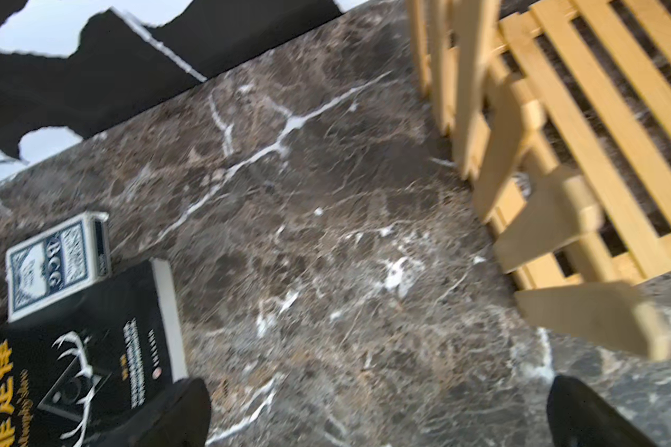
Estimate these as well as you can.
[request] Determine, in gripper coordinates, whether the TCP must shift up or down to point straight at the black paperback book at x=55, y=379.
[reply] Go down.
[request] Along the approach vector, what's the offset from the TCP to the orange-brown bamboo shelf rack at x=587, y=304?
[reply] Approx. 1.5 in.
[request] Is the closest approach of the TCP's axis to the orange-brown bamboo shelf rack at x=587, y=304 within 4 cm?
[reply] no
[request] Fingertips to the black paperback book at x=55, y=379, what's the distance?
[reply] It measures 13.6 in.
